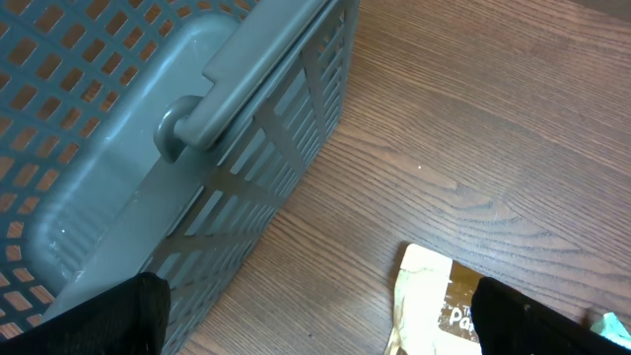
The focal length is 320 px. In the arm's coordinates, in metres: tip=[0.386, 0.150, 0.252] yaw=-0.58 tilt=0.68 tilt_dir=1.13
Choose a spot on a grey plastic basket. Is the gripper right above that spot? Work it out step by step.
Grey plastic basket: at (165, 63)
Spot straight below the gripper: (341, 260)
Error right in the picture ~ -0.214 m
Error up in the picture ~ 0.234 m
Picture right, in the arm's axes = (cos(yaw), sin(yaw)) = (cos(-0.58), sin(-0.58)) = (0.836, -0.548)
Picture up, in the arm's axes = (-sin(yaw), cos(yaw)) = (0.548, 0.836)
Move = error right * picture right + error up * picture up = -0.214 * (0.836, -0.548) + 0.234 * (0.548, 0.836) = (-0.051, 0.313) m
Goal = tip + move = (0.386, 0.150) + (-0.051, 0.313) = (0.335, 0.463) m
Distance to move = sqrt((-0.051)**2 + 0.313**2) = 0.317 m
Lined up (within 0.02 m)? 0.317 >= 0.02, so no
